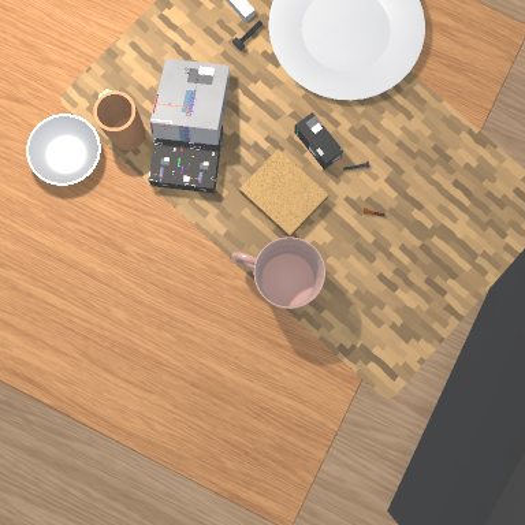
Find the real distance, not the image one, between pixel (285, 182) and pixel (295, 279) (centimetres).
13.3
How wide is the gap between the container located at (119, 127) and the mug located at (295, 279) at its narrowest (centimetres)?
20.7
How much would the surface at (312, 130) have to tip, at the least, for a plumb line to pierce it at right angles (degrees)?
1
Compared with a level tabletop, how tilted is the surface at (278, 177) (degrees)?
0
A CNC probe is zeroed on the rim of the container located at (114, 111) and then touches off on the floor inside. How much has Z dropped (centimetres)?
8.6
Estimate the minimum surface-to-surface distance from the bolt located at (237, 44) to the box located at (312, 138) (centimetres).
13.8
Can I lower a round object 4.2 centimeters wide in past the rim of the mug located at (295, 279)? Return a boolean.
True
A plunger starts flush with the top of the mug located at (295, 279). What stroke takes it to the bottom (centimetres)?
8.1
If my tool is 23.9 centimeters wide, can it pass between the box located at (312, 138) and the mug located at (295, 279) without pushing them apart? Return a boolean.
False
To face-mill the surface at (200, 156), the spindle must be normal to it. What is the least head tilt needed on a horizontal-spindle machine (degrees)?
90
